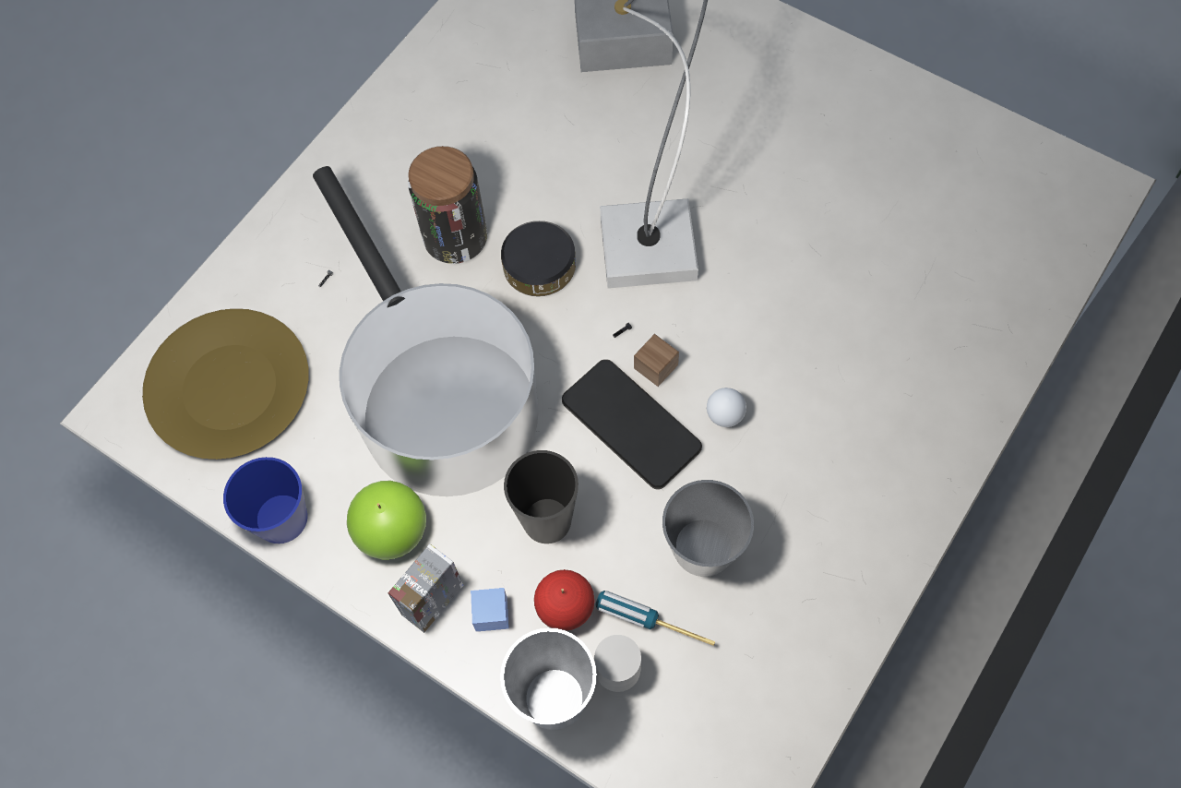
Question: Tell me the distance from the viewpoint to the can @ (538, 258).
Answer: Around 1.43 metres.

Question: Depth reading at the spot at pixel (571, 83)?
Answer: I'd say 1.58 metres.

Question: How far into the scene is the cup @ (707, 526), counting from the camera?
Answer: I'd say 1.33 metres.

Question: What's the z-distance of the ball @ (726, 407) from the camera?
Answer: It's 1.34 metres away.

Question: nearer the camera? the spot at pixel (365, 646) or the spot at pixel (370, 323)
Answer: The spot at pixel (370, 323) is closer to the camera.

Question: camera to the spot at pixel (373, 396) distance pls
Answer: 1.40 metres, roughly.

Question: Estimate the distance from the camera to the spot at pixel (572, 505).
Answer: It's 1.24 metres away.

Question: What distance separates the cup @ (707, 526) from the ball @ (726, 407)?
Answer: I'd say 0.13 metres.

